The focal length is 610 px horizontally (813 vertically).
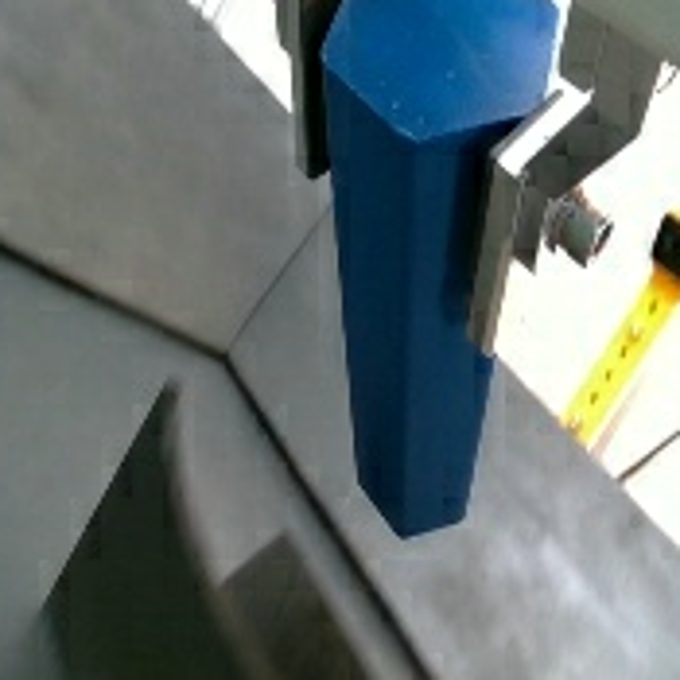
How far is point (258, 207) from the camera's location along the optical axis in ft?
1.802

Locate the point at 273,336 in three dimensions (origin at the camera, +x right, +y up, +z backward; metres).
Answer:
(-0.056, 0.002, -0.525)

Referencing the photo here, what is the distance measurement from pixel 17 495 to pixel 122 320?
0.198 m

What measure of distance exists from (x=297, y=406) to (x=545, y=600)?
0.210 metres

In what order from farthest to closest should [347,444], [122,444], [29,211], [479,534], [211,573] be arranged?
[347,444] > [479,534] > [29,211] > [122,444] > [211,573]

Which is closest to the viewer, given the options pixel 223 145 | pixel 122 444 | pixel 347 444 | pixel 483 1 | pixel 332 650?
pixel 483 1

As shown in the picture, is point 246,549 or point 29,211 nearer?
point 246,549

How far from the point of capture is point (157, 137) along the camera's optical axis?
460mm

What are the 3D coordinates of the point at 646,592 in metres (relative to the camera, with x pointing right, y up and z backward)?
(0.207, -0.128, -0.398)

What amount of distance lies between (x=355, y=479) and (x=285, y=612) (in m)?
0.180

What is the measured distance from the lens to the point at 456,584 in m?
0.395

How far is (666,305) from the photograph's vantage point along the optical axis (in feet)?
1.681

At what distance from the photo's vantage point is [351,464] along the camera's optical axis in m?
0.449

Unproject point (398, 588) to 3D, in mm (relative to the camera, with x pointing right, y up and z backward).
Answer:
(38, -121, -392)

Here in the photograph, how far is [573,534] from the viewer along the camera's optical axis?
1.382ft

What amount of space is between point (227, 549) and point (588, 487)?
0.276 meters

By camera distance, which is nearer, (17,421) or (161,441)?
(161,441)

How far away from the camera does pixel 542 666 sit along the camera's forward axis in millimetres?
365

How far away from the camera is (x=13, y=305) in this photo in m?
0.341

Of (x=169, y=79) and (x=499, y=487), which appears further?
(x=169, y=79)

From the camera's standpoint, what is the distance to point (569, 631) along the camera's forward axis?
37.9 centimetres

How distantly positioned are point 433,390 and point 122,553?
108mm

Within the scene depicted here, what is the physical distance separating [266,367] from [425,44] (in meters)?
0.392
